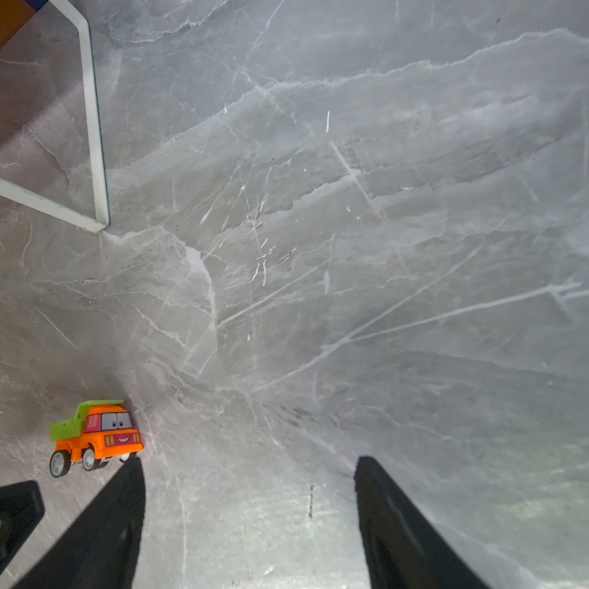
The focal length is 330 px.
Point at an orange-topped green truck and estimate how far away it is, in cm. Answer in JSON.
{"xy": [98, 436], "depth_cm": 17.6}
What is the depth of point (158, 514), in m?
0.182
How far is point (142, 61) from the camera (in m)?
0.260
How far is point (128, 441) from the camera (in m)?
0.187
